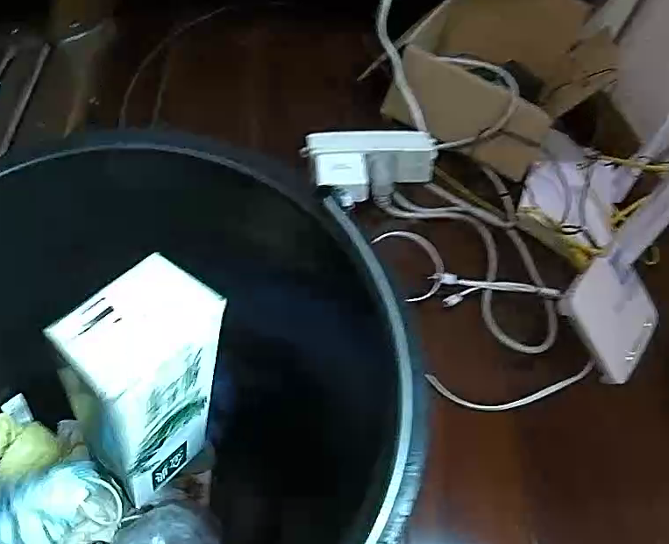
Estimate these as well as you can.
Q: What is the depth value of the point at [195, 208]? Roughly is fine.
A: Close to 10 inches.
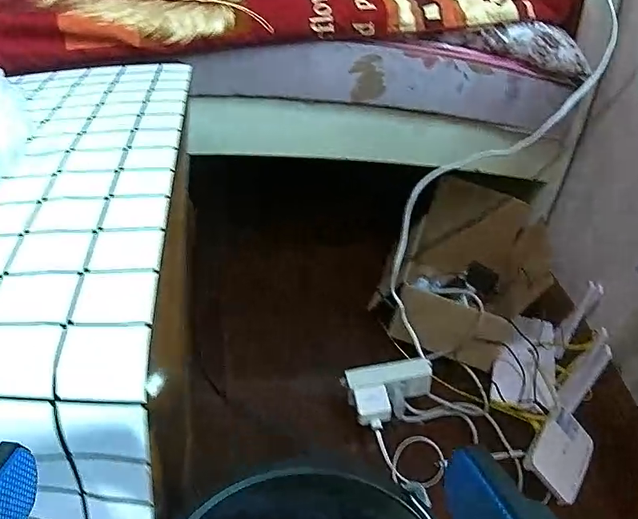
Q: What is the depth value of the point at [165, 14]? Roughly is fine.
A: Close to 23 inches.
